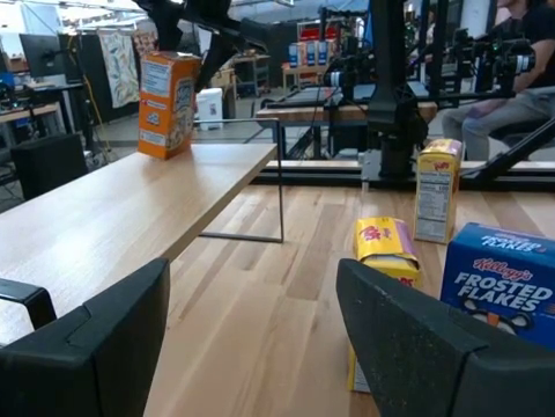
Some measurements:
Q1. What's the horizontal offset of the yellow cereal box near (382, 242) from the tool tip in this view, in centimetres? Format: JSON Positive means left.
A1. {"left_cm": -10.2}

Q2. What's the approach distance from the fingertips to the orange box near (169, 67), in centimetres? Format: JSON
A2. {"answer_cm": 36.0}

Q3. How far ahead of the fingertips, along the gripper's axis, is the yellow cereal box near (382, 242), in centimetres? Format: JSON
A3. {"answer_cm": 14.8}

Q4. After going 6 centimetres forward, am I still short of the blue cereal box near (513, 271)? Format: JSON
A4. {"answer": true}

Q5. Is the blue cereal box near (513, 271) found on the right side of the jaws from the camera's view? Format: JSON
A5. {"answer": true}

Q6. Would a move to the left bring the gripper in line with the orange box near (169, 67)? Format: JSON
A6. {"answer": true}

